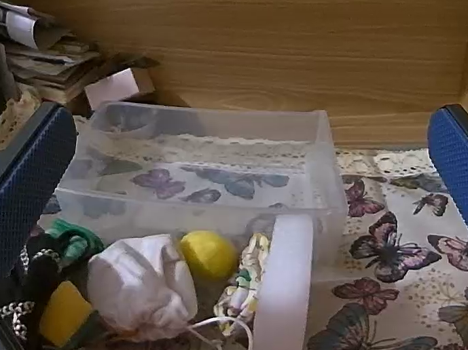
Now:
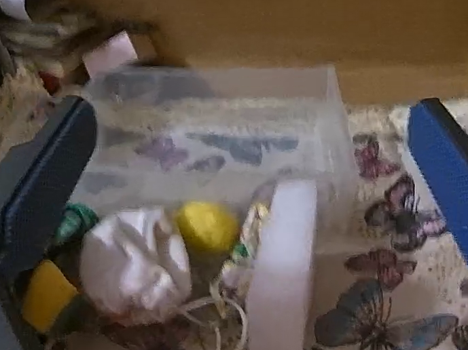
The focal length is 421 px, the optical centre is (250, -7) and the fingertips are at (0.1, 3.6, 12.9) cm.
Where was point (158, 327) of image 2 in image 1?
[163, 344]
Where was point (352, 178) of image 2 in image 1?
[340, 214]
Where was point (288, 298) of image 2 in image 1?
[290, 318]
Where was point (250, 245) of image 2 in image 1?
[253, 270]
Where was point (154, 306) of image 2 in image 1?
[163, 324]
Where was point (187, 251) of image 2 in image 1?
[192, 275]
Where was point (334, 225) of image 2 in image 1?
[322, 257]
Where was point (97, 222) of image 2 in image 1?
[103, 246]
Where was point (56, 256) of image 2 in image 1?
[61, 276]
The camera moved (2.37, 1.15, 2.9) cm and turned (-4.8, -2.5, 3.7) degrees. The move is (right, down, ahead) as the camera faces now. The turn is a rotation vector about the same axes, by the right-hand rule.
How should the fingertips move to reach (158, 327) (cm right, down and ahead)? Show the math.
Match in image 1: (163, 344)
Lens distortion: too large to triangulate
Estimated depth ≈ 21.4 cm
Right of the camera ≈ -6.3 cm
Down from the camera ≈ 22.8 cm
Offset = (right, down, depth) - fingertips = (-6.3, 22.8, 21.4) - (0.1, 3.6, 12.9) = (-6.4, 19.2, 8.5) cm
Between the fingers? no
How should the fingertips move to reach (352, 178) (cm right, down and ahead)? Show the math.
Match in image 1: (340, 214)
Lens distortion: too large to triangulate
Estimated depth ≈ 27.9 cm
Right of the camera ≈ 7.4 cm
Down from the camera ≈ 13.5 cm
Offset = (right, down, depth) - fingertips = (7.4, 13.5, 27.9) - (0.1, 3.6, 12.9) = (7.3, 9.9, 15.0) cm
Between the fingers? no
